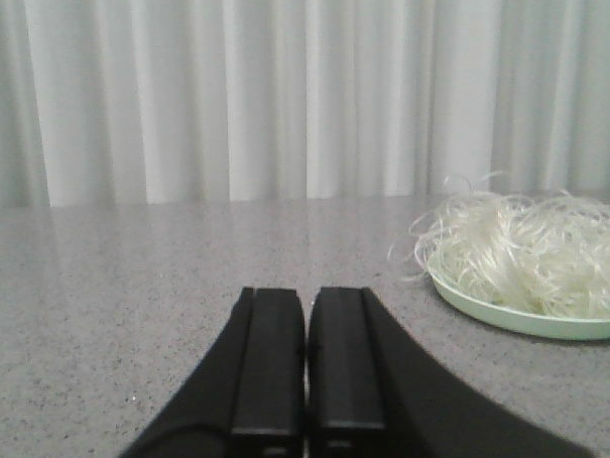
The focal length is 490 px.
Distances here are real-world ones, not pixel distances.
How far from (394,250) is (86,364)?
0.33m

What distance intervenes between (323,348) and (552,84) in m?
0.83

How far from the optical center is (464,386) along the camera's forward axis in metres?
0.08

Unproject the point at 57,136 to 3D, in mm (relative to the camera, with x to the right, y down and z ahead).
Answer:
(-376, -141, 756)

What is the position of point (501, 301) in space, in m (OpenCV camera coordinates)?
(0.144, 0.053, 0.367)

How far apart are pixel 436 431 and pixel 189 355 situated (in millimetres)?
303

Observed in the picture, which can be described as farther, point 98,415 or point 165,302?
point 165,302

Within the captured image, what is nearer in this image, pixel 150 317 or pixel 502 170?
pixel 150 317

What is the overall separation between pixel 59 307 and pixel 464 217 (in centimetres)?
34.9

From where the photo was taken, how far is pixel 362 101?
79.0 cm

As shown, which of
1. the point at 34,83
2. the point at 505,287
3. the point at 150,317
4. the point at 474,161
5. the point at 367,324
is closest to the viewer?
the point at 367,324

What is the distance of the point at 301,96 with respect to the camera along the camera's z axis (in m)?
0.77

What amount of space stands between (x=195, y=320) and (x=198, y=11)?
0.52 meters

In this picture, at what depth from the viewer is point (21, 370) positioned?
334mm

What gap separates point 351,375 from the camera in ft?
0.28

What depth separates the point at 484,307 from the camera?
1.192 feet

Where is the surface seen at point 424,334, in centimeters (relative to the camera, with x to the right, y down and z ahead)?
(8.8, 7.7, 36.6)

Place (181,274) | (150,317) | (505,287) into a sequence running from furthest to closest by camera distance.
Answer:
(181,274) > (150,317) > (505,287)

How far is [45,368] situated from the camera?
33.6cm

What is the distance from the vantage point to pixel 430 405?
72 mm

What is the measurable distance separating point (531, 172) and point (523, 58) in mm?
187

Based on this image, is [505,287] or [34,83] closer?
[505,287]

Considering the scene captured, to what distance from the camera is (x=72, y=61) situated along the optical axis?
73.4cm
